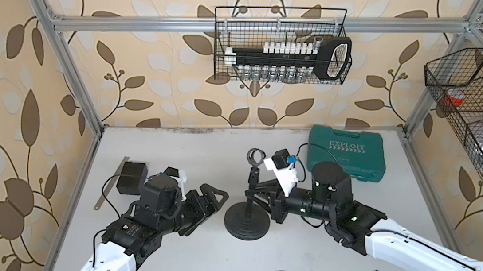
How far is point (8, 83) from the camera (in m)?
0.796
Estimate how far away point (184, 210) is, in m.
0.670
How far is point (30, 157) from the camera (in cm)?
87.1
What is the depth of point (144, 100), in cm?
117.1
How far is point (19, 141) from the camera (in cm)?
84.3
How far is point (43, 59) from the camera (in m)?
0.938
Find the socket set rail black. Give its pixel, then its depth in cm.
(273, 61), 86.0 cm
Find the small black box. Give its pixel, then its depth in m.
(131, 172), 1.061 m
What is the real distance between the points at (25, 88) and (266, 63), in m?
0.638
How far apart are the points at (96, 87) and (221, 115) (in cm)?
45.0
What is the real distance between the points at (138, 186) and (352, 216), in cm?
66.9
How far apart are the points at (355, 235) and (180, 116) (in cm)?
82.7
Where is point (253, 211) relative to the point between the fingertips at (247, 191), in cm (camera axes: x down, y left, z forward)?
5.4, -1.6, 4.3
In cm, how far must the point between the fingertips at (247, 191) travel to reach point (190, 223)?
14.9
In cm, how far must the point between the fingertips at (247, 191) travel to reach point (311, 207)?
15.4
